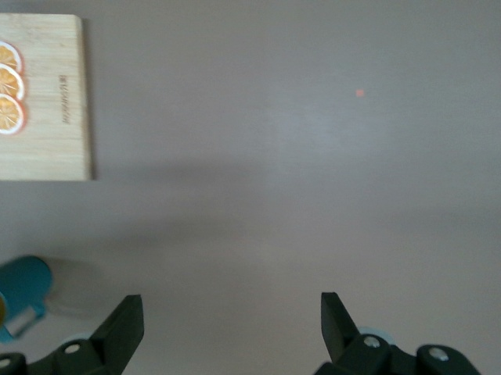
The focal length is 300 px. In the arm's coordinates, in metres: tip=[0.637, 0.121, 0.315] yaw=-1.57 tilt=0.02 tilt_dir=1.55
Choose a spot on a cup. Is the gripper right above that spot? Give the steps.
Cup: at (21, 295)
Going straight down, the gripper lands at: (247, 203)
Error right in the image ≈ -0.322 m
Error up in the image ≈ -0.119 m
Image right, in the arm's axes = (cos(yaw), sin(yaw)) = (cos(-1.57), sin(-1.57)) = (0.001, -1.000)
Image up, in the arm's axes = (-sin(yaw), cos(yaw)) = (1.000, 0.001)
Move = error right × image right + error up × image up = -0.322 × (0.001, -1.000) + (-0.119) × (1.000, 0.001) = (-0.119, 0.322) m
Goal = tip + move = (0.637, 0.121) + (-0.119, 0.322) = (0.518, 0.443) m
Length of the move = √((-0.119)² + 0.322²) = 0.343 m
Lined up (within 0.02 m)? 0.343 ≥ 0.02, so no
